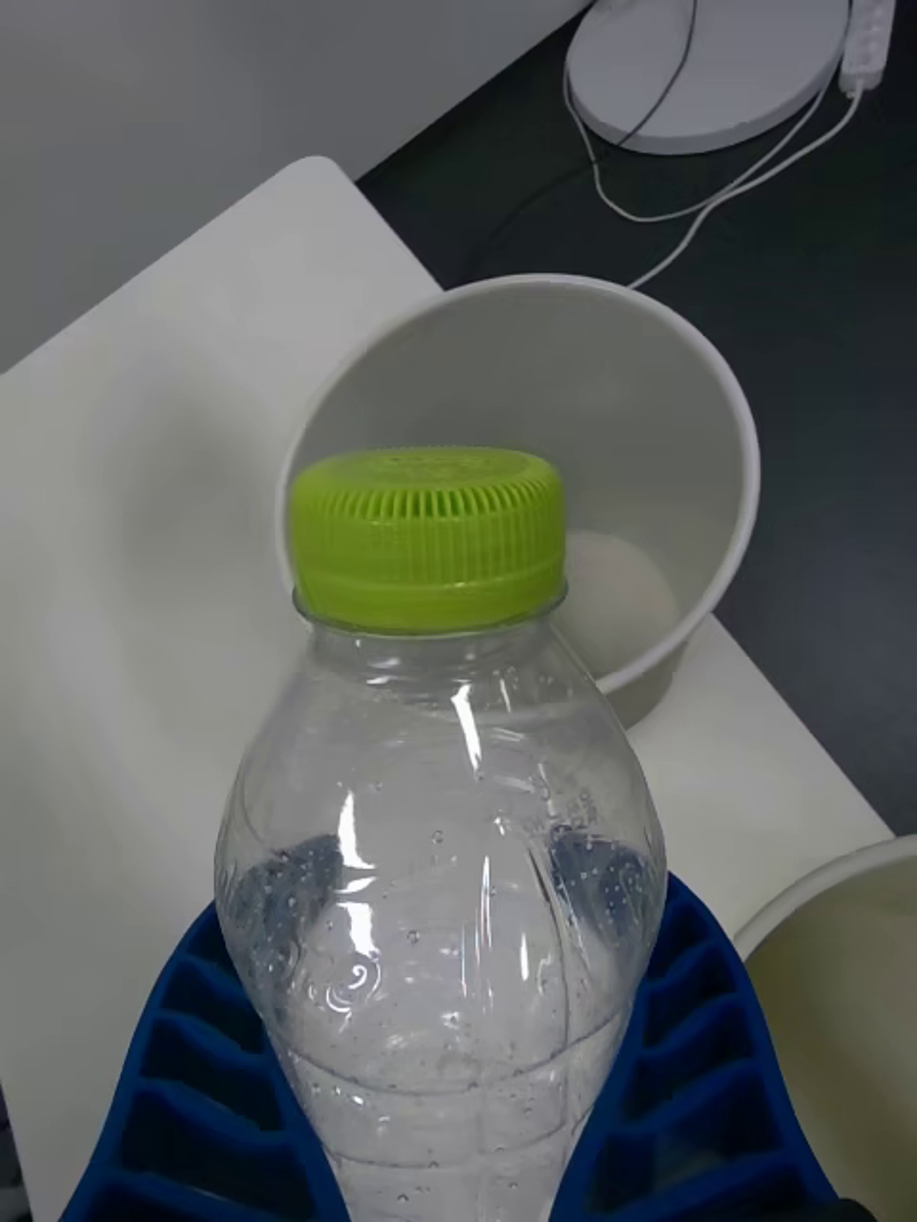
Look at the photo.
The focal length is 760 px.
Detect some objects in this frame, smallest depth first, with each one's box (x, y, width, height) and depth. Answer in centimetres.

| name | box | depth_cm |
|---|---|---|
| white bucket | [277, 275, 481, 449] | 39.7 |
| white round base | [567, 0, 281, 155] | 152.7 |

